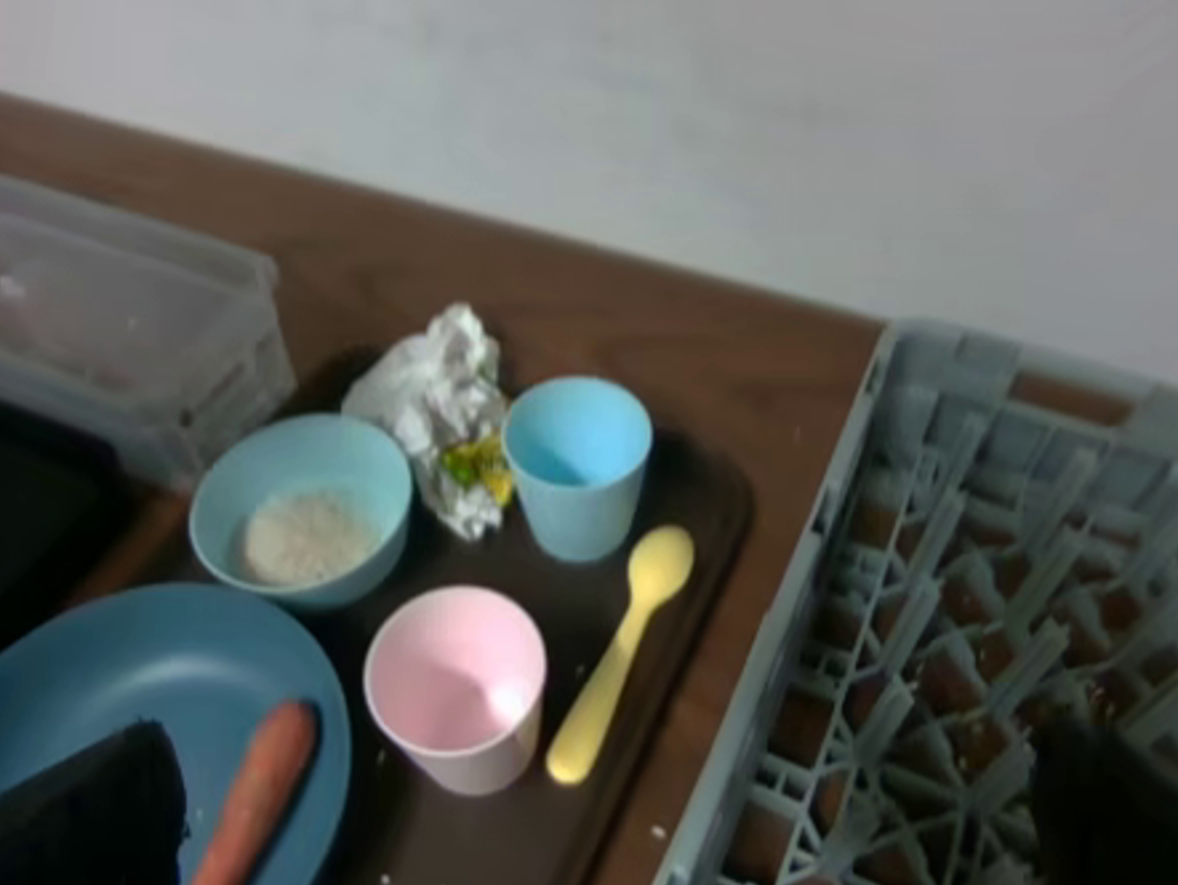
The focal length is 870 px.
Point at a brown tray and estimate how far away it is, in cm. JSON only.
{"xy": [499, 849], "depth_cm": 39.7}
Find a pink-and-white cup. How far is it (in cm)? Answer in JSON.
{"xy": [451, 681], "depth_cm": 42.4}
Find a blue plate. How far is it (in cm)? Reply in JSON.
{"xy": [179, 654], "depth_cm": 44.8}
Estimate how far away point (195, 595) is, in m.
0.436
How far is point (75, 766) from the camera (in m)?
0.083
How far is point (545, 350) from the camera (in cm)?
61.0
